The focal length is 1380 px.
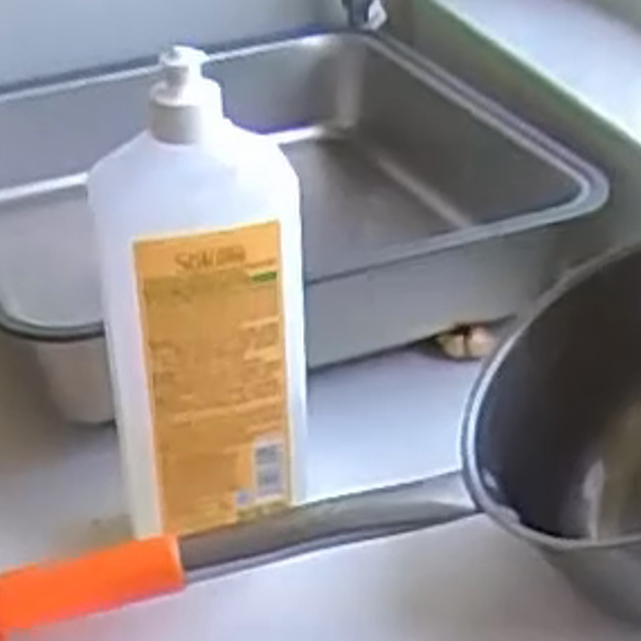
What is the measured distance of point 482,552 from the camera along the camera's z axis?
0.602 m

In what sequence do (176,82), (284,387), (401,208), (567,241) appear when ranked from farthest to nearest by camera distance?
(401,208) > (567,241) > (284,387) > (176,82)

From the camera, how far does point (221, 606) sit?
2.003 ft

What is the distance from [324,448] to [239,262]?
0.783ft

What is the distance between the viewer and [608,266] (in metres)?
0.652

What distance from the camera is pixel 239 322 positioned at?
591 mm

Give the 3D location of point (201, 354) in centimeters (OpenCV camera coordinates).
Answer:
(-5.2, 1.5, 59.7)

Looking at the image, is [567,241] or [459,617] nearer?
[459,617]

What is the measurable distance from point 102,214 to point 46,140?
12.72 inches

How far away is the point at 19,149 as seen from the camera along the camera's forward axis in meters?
0.915

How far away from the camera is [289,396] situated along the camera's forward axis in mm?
625

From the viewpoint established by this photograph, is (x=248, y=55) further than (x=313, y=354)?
Yes

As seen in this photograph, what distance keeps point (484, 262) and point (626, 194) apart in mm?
82

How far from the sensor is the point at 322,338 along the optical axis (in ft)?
2.492

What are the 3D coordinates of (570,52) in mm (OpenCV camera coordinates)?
(182, -197, 1039)

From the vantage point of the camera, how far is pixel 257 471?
0.635 m

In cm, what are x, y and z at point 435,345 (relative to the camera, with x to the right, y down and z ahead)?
(6.5, 1.4, 79.0)

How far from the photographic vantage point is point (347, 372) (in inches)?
30.81

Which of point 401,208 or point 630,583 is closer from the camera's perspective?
point 630,583

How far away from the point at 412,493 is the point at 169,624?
123mm

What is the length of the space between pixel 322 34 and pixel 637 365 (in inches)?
16.41

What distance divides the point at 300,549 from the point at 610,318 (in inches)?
7.32

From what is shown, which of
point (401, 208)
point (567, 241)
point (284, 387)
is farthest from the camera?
point (401, 208)
